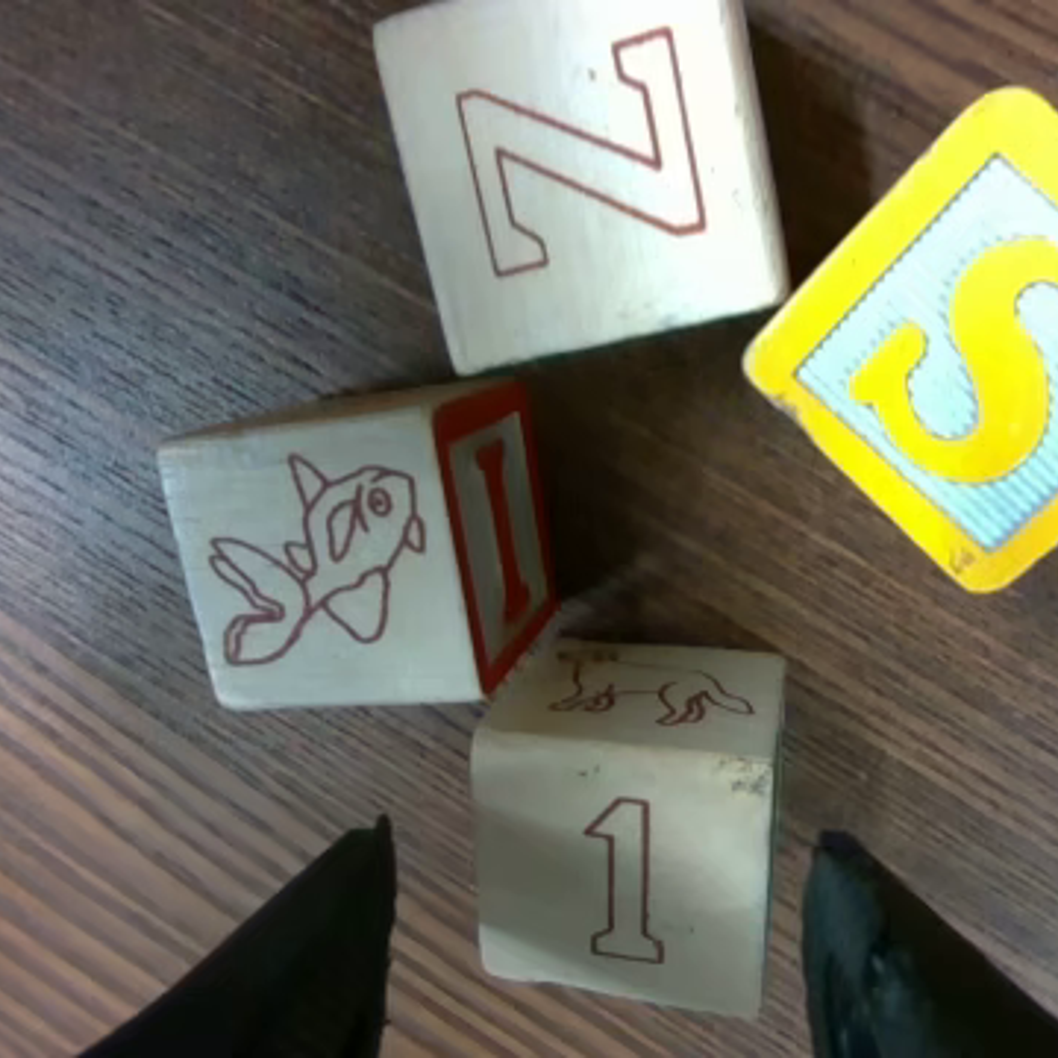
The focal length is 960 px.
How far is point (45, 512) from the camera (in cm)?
13.5
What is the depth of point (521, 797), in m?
0.095
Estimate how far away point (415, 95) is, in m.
0.079
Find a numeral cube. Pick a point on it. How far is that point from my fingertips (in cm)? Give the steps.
Where the fingertips would meet: at (597, 876), depth ~ 9.5 cm
Numeral cube: at (624, 753), depth ~ 9.1 cm
Ahead = object depth - fingertip depth = 9.1 - 9.5 = -0.4 cm
Right of the fingertips ~ 0.3 cm
Down from the fingertips ~ -1.3 cm
Straight-line distance = sqrt(ahead**2 + right**2 + down**2) = sqrt((-0.4)**2 + 0.3**2 + (-1.3)**2) = 1.4 cm
